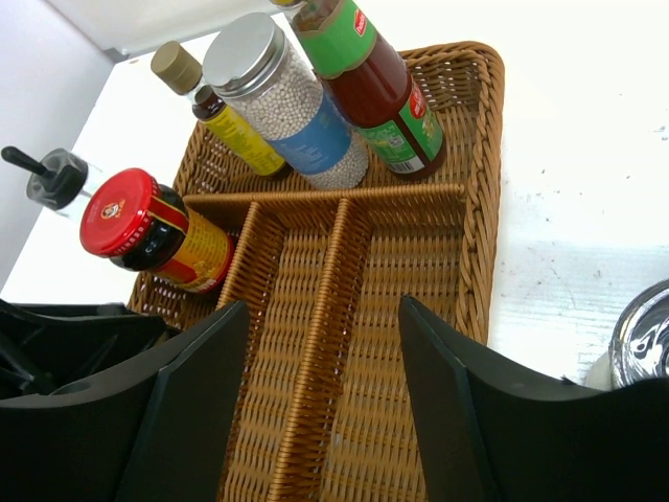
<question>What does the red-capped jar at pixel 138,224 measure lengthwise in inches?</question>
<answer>4.3 inches or so.</answer>
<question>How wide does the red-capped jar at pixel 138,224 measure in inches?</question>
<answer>Around 2.3 inches, I'd say.</answer>
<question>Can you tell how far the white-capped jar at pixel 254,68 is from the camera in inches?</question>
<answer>About 9.6 inches from the camera.</answer>
